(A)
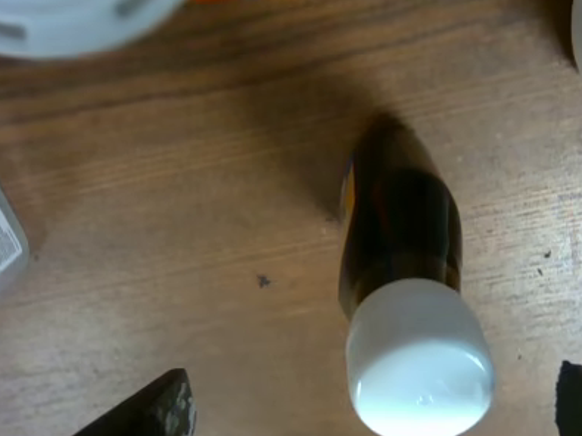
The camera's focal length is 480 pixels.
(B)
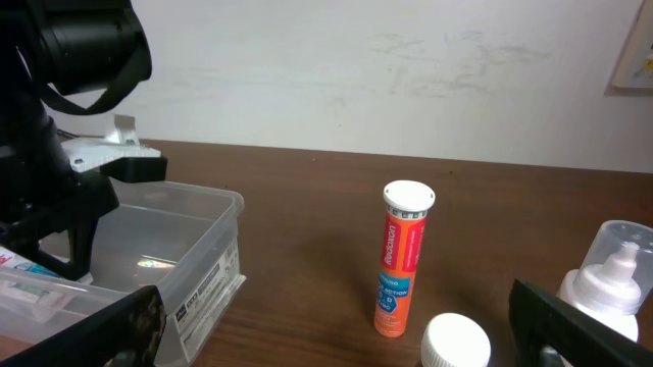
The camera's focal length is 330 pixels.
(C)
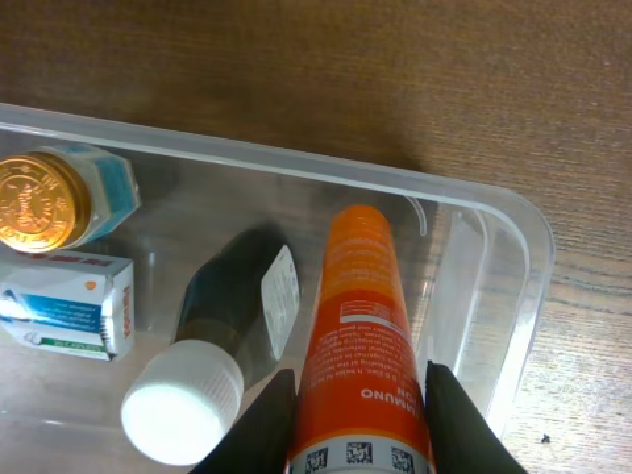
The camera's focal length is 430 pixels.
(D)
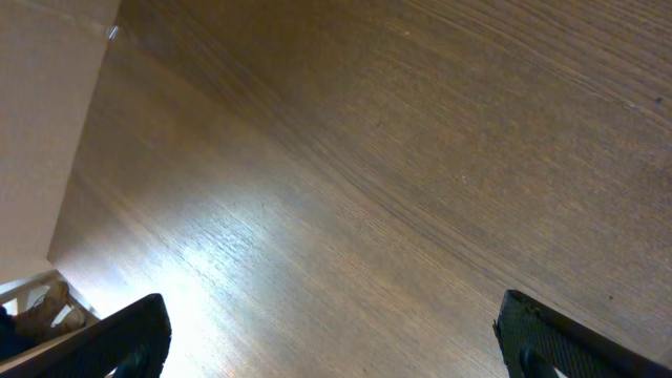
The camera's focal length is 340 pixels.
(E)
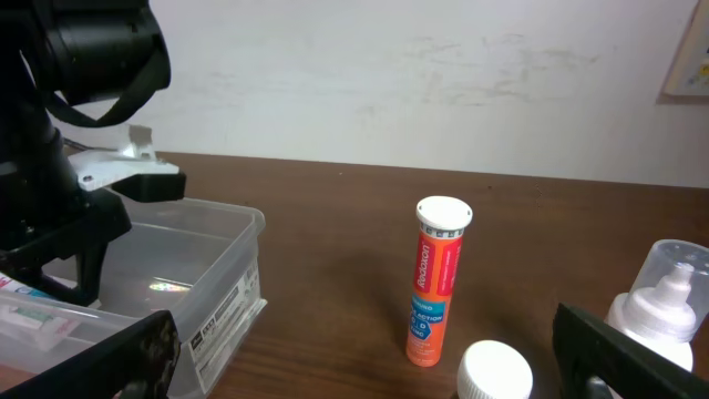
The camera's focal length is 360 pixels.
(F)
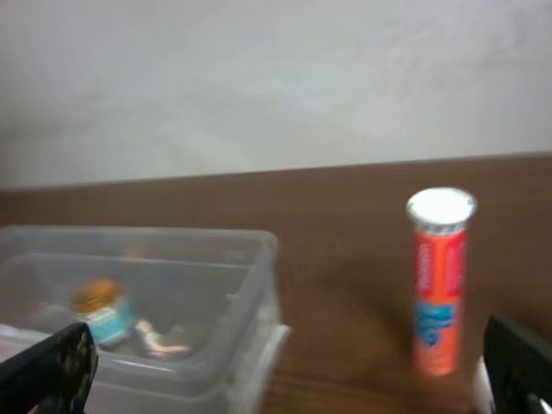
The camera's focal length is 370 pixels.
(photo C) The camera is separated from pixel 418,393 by 8.5 centimetres.
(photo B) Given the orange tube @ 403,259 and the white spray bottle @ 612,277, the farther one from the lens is the orange tube.
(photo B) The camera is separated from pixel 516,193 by 49.1 centimetres.
